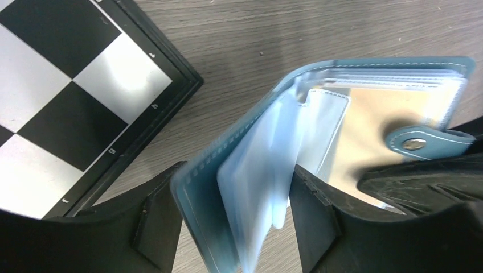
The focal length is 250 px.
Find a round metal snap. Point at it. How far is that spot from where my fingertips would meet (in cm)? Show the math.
Where the fingertips would meet: at (236, 167), depth ≈ 14.9 cm
Round metal snap: at (413, 144), depth ≈ 12.1 cm
Ahead = object depth - fingertip depth = 12.1 - 14.9 = -2.8 cm
Right of the fingertips ≈ 8.8 cm
Down from the fingertips ≈ -1.5 cm
Distance = √(ahead² + right² + down²) = √((-2.8)² + 8.8² + (-1.5)²) = 9.4 cm
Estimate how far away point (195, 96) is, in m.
0.18
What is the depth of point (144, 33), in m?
0.14
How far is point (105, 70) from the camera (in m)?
0.13
